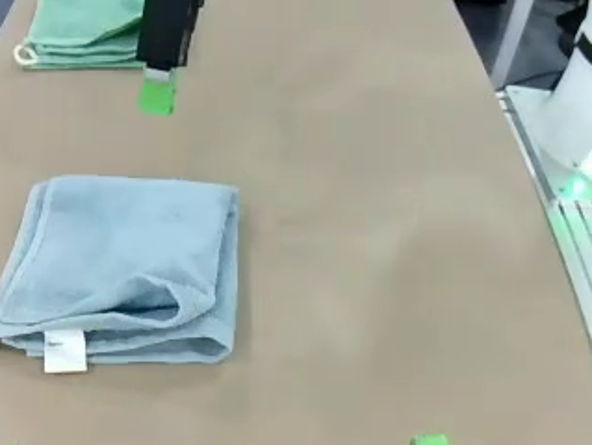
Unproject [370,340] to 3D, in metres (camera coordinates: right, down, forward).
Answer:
(0.059, 0.091, 0.519)

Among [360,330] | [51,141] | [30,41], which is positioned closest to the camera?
[360,330]

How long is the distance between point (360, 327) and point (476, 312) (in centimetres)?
10.4

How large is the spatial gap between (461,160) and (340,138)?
126mm

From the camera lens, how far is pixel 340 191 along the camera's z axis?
626 mm

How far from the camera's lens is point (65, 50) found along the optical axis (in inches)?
28.12

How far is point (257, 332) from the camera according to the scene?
1.676 feet

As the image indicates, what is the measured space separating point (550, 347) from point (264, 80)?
0.408 metres

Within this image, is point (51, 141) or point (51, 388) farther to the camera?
point (51, 141)

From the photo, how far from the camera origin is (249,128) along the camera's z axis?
0.672 m

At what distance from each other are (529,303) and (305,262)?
0.201 meters

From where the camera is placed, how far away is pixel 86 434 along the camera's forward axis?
1.426 feet

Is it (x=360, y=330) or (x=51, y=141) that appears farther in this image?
(x=51, y=141)

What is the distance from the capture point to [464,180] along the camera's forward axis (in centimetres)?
65.9

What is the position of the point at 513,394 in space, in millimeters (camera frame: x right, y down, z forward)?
(173, 131, 501)

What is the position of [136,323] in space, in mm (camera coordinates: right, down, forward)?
(-117, 74, 483)

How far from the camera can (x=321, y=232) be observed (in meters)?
0.588

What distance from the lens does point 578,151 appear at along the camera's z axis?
2.887ft

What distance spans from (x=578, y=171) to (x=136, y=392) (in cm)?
68.7

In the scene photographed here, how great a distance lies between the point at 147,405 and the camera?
1.498ft

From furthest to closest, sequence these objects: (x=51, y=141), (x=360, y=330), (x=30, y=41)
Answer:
(x=30, y=41) > (x=51, y=141) > (x=360, y=330)

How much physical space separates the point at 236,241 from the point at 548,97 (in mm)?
679

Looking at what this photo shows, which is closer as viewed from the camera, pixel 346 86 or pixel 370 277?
pixel 370 277
